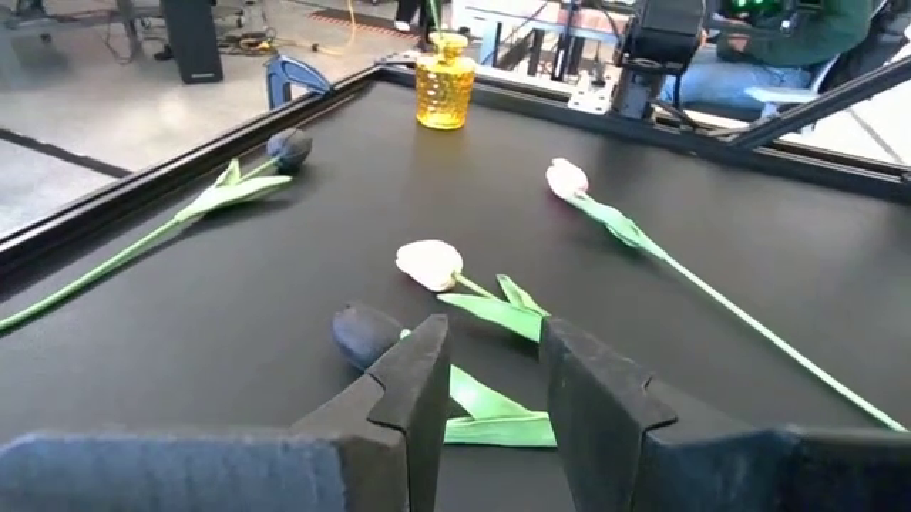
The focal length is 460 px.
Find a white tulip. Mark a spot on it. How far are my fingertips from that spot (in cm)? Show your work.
Where the fingertips would meet: pixel (501, 340), depth ≈ 11.0 cm
White tulip: pixel (429, 258), depth ≈ 32.7 cm
Ahead = object depth − fingertip depth = 32.7 − 11.0 = 21.7 cm
Right of the fingertips ≈ -3.1 cm
Down from the fingertips ≈ -2.0 cm
Straight-line distance = √(ahead² + right² + down²) = √(21.7² + (-3.1)² + (-2.0)²) = 22.0 cm
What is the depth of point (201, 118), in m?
2.52
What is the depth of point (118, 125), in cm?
235.2
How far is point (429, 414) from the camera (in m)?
0.07
